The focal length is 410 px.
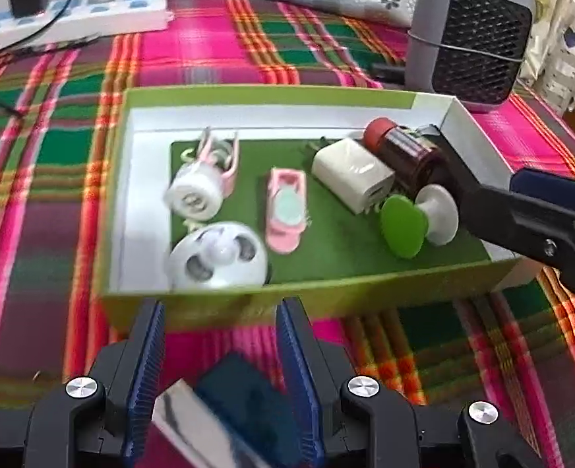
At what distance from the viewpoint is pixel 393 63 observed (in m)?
0.378

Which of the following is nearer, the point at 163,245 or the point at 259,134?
the point at 163,245

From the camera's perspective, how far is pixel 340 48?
382 mm

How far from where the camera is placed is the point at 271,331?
182 millimetres

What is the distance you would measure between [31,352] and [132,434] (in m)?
0.117

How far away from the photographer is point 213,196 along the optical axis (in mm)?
198

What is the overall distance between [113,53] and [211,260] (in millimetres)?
267

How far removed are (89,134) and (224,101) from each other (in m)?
0.095

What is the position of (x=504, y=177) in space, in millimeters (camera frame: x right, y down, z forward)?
(146, -34, 242)

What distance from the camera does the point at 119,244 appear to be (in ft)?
0.611

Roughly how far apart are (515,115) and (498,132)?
0.219 feet

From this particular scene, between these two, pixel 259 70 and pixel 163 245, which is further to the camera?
pixel 259 70

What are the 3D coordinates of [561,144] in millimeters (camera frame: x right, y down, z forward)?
(296, -85, 353)

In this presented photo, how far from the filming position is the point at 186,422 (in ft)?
0.461

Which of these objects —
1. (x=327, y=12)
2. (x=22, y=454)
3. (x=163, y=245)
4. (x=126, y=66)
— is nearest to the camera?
(x=22, y=454)

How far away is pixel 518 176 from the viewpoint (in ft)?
0.539

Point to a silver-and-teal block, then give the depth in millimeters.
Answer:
[237, 428], 142 millimeters

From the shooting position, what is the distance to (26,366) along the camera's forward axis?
5.74 inches
